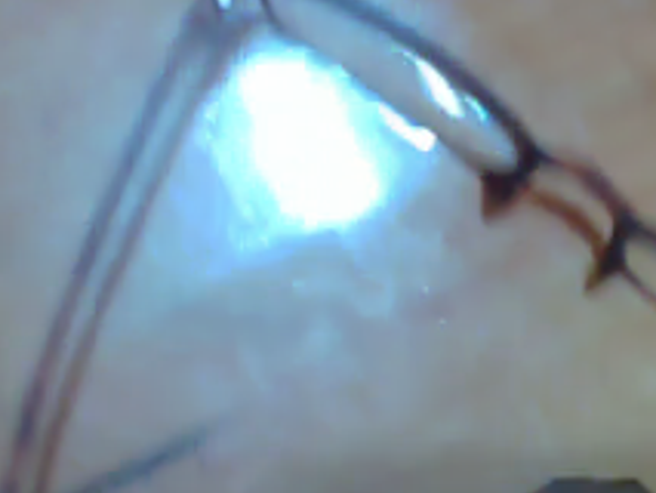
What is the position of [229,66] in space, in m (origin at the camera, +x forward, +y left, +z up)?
(0.237, 0.017, 0.031)

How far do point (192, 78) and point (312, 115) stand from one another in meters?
0.021

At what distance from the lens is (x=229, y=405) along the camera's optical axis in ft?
0.769

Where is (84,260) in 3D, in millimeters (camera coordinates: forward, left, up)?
(235, 41, -2)

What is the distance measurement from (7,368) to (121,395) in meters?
0.019

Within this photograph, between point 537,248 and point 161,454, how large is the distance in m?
0.072

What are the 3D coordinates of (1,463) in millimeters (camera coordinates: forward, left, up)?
(234, 54, -36)

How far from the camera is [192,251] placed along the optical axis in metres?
0.236

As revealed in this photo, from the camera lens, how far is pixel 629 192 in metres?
0.237

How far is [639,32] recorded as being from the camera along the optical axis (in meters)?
0.239

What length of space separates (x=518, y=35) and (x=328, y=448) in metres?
0.078

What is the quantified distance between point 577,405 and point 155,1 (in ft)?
0.326

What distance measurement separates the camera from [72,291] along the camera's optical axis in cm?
23.5

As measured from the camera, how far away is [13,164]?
9.29 inches

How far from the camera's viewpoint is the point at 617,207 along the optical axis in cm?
23.7

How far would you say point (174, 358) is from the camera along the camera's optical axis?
0.235 meters

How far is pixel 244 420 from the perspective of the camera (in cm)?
23.4

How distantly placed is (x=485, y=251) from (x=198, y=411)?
0.181ft
